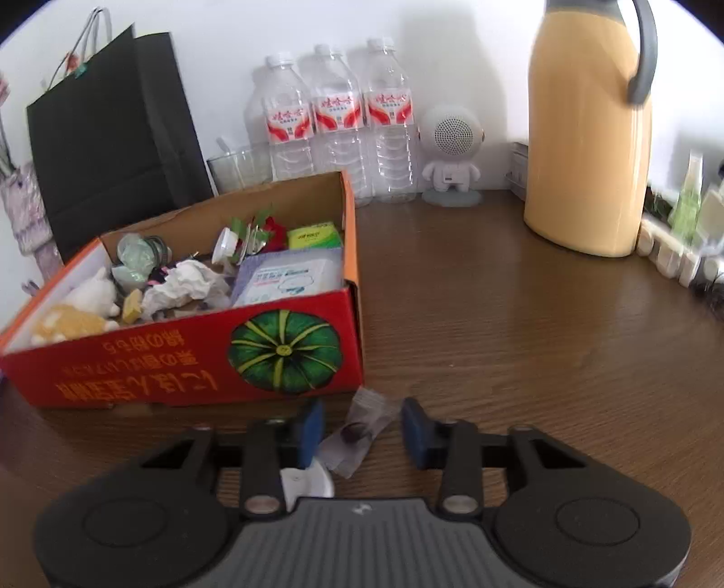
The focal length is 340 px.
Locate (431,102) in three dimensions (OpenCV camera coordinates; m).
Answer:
(0.092, -0.305, 0.379)

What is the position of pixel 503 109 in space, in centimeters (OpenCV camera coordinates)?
(20.2, -31.5, 38.3)

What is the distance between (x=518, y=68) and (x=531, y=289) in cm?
36.4

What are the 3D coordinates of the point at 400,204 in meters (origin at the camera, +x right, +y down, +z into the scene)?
(0.047, -0.160, 0.421)

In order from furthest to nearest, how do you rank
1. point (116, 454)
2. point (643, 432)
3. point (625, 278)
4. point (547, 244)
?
point (547, 244) → point (625, 278) → point (116, 454) → point (643, 432)

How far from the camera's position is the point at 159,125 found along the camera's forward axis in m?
0.292

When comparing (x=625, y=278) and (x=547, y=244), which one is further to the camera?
(x=547, y=244)

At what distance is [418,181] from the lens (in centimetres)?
42.1

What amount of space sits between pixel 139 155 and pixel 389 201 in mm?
335

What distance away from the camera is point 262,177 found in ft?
1.293

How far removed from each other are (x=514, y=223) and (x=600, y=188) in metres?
0.119

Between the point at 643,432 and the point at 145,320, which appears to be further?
the point at 145,320

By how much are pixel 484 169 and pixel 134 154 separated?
479 millimetres

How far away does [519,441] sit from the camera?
0.260 ft

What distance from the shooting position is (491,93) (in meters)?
0.369

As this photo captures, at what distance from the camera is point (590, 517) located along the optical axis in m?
0.044

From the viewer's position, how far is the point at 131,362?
161 millimetres

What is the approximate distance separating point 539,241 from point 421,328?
188 millimetres

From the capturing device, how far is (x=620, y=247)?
26.4cm

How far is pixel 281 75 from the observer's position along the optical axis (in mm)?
327

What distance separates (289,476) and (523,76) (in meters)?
0.547

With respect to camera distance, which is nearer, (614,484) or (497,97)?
(614,484)

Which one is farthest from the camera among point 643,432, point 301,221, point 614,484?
point 301,221
